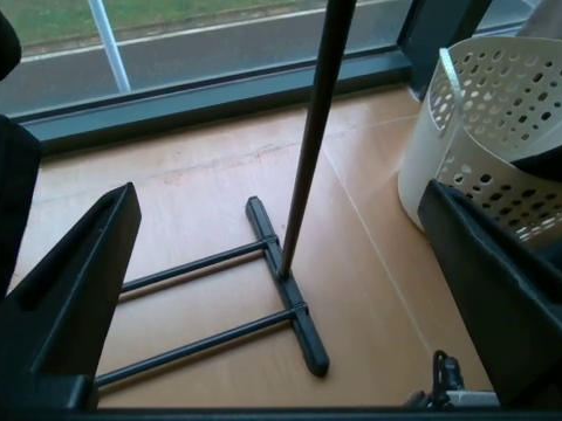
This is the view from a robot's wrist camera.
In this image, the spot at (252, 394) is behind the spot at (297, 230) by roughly 94mm.
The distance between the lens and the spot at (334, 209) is 912mm.
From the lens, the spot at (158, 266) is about 801mm away.
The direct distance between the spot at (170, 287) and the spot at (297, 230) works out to 333mm.
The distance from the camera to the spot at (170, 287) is 777mm.
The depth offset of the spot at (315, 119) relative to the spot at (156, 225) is -463mm.
